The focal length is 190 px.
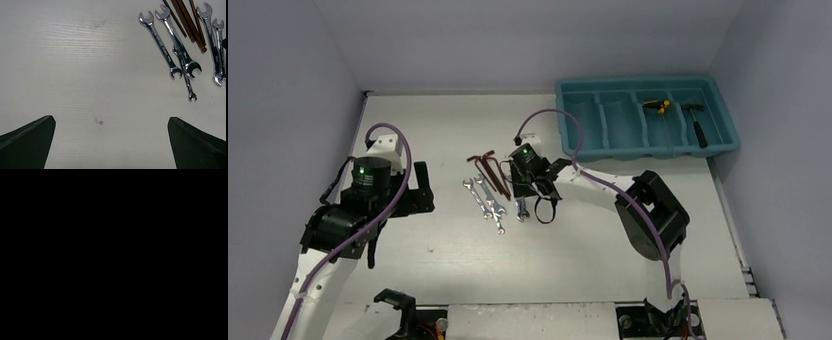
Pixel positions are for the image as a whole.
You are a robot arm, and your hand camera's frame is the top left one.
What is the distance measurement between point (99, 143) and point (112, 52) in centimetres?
17.5

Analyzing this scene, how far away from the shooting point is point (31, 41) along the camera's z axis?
14.48 inches

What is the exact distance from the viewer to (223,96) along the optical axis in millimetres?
389

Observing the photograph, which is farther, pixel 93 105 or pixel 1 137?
pixel 93 105

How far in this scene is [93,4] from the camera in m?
0.38

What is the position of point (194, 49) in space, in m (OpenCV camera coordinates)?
(0.163, -0.070, 0.390)

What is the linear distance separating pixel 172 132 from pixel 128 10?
30.5 cm

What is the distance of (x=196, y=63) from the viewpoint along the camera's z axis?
0.39m

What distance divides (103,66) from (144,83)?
0.278 ft

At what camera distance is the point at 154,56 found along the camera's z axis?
0.38 meters

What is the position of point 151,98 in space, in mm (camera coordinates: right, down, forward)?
(75, 28, 378)

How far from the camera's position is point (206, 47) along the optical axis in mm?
392

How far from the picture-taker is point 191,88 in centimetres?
38.4

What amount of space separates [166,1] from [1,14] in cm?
31.2

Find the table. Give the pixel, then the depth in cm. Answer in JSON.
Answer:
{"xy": [61, 50], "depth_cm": 37.1}

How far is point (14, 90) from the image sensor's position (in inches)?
14.18

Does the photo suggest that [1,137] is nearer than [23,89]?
Yes

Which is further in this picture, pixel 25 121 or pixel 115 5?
pixel 115 5
